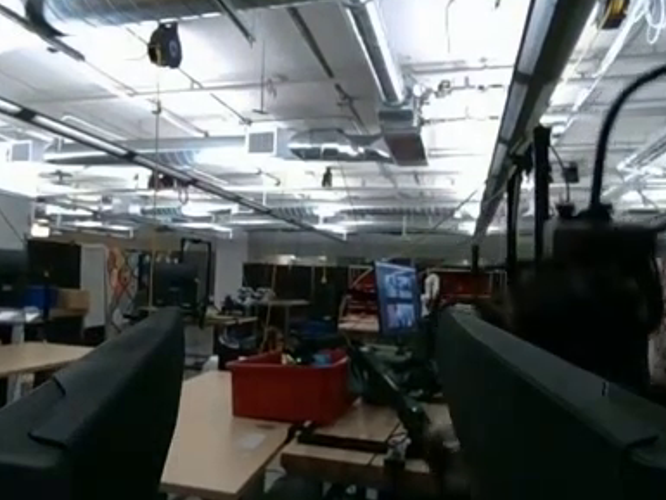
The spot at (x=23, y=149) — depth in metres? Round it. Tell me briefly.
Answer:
5.7 metres.
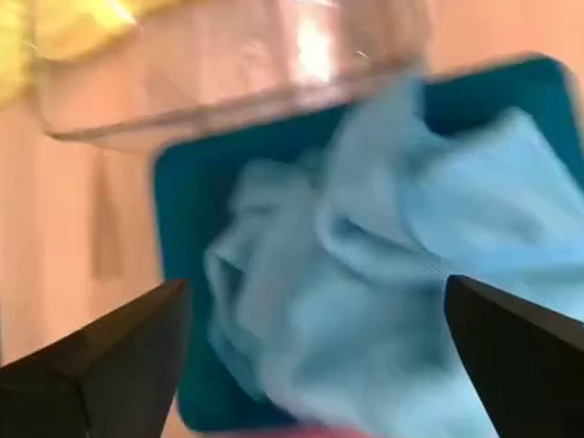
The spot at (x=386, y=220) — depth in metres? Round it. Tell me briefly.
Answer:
0.2 metres.
